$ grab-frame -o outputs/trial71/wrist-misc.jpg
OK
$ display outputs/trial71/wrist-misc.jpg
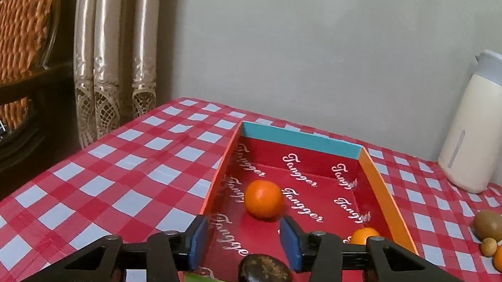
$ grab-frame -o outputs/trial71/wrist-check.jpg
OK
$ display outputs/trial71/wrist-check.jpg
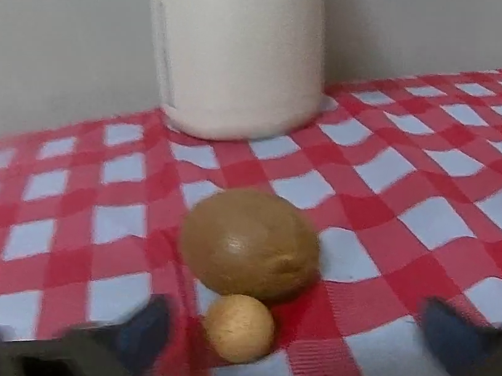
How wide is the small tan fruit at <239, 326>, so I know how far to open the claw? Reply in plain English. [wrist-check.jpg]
The small tan fruit at <239, 326> measures 25 mm across.
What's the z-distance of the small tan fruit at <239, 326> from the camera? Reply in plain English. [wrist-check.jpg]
The small tan fruit at <239, 326> has a depth from the camera of 151 mm.
